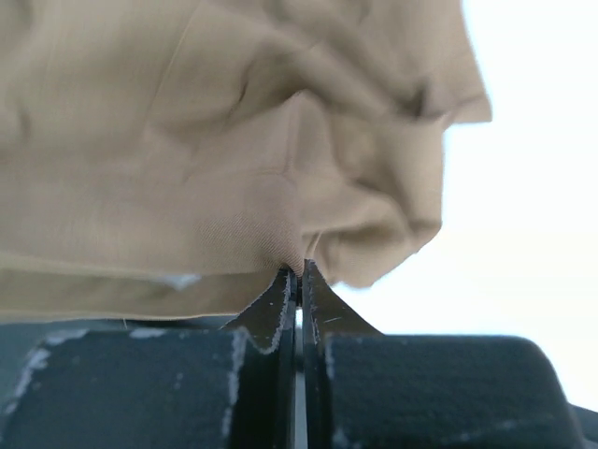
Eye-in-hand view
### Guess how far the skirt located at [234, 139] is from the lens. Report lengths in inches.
8.7

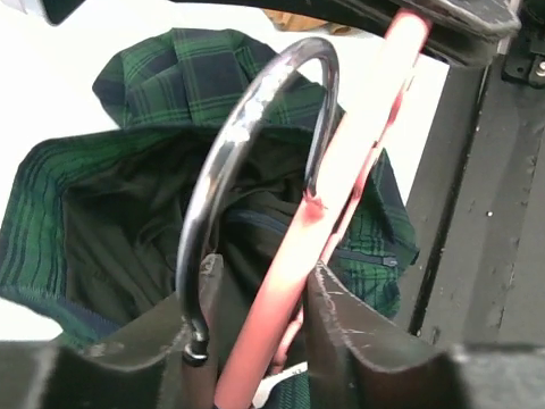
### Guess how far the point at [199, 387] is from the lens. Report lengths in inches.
3.6

